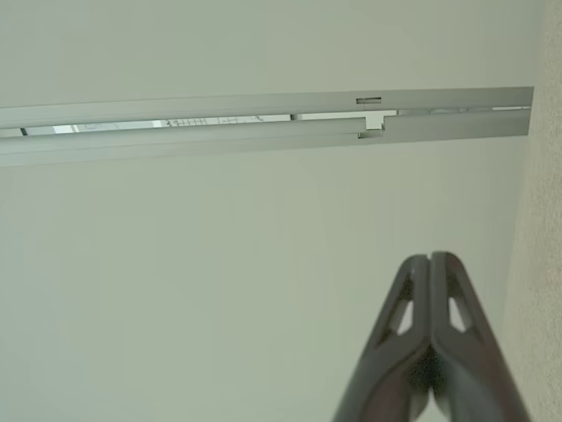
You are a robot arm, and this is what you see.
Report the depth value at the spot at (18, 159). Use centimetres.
69.7 centimetres.

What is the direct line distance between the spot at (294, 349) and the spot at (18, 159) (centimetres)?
47.1 centimetres.

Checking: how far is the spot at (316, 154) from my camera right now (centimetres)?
67.2 centimetres.

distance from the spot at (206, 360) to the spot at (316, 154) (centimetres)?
40.7 centimetres.

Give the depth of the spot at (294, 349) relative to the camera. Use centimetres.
85.3 centimetres.

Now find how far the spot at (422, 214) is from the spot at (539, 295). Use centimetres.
38.6 centimetres.

